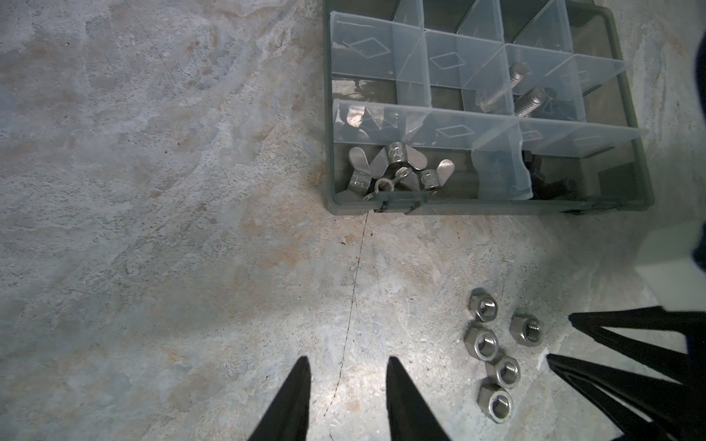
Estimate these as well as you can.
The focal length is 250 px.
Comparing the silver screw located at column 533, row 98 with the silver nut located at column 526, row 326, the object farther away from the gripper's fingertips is the silver screw.
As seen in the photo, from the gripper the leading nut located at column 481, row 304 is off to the right.
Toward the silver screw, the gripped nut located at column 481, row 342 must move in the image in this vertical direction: up.
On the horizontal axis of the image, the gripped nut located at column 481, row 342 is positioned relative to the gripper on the right.
